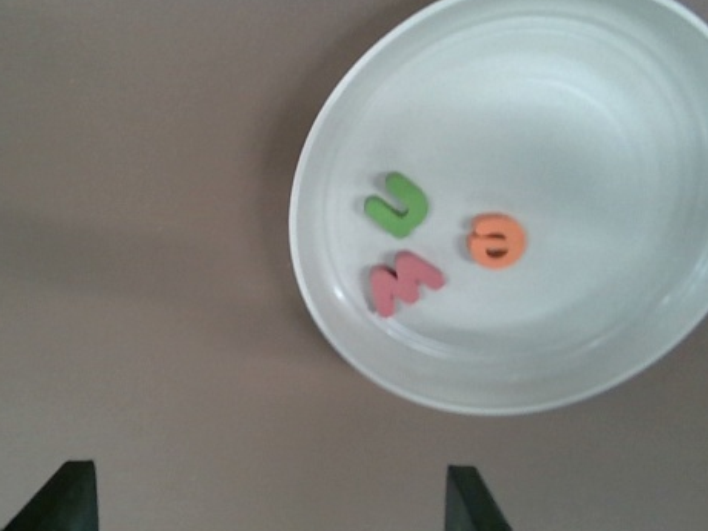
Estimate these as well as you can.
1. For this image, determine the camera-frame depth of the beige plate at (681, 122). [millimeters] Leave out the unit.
255
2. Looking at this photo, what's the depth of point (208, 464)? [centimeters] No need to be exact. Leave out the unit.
34
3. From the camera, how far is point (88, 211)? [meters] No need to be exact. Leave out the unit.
0.27
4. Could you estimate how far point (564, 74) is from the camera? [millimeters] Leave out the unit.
250
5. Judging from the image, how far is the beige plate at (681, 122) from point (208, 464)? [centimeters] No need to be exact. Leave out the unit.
30
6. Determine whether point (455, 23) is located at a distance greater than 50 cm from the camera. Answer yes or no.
No.
